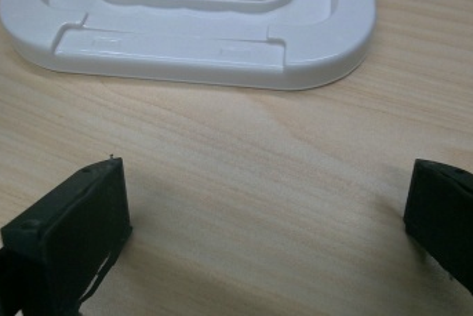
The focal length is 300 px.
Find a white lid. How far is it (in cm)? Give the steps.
Pixel: (188, 47)
Opposite edges: (13, 37), (370, 37)
Size in the image = 370 - 13 = 357 px
True size: about 14.5 cm
Distance = focal length * true size / size in the image = 300 * 14.5 / 357 = 12.2 cm
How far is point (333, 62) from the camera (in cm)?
11.6
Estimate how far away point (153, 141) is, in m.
0.113
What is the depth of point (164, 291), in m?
0.089
